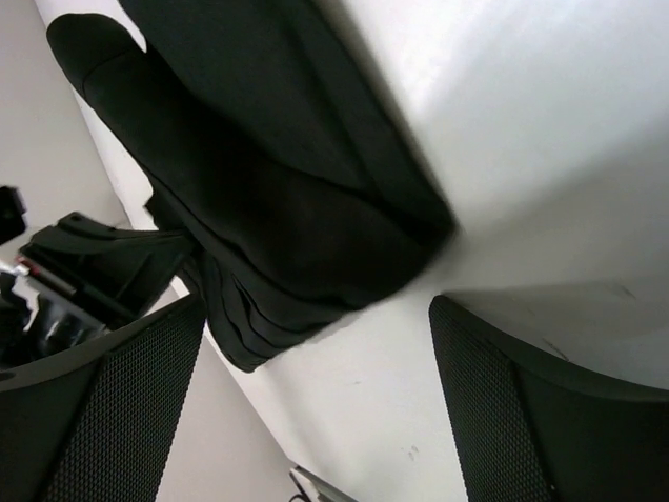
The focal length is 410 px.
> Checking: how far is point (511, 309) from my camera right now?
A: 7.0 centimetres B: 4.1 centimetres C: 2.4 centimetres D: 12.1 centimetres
D
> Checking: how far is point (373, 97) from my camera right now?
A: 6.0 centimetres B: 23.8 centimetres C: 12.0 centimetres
C
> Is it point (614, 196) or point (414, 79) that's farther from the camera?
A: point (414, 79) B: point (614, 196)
A
